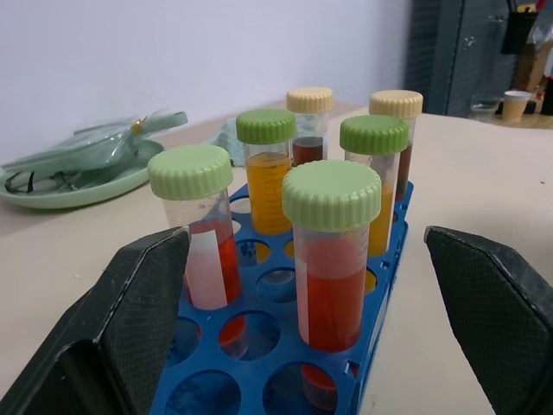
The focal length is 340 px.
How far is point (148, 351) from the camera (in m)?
0.070
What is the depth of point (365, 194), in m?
0.112
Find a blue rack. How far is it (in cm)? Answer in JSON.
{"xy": [196, 358], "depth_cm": 14.3}
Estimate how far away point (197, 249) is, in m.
0.155
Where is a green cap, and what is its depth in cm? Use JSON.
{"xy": [329, 194], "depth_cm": 11.1}
